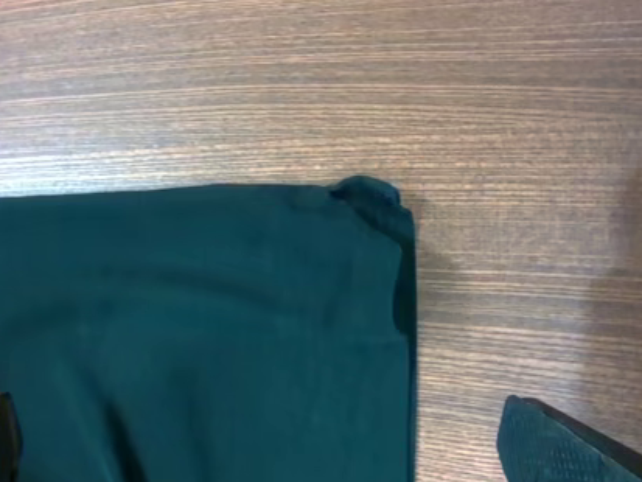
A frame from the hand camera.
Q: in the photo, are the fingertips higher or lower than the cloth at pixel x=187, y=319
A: lower
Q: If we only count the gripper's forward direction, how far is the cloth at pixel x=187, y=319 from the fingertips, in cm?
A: 15.6 centimeters
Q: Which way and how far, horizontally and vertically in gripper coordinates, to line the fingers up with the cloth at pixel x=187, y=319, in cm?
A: left by 4.6 centimeters, then down by 8.3 centimeters
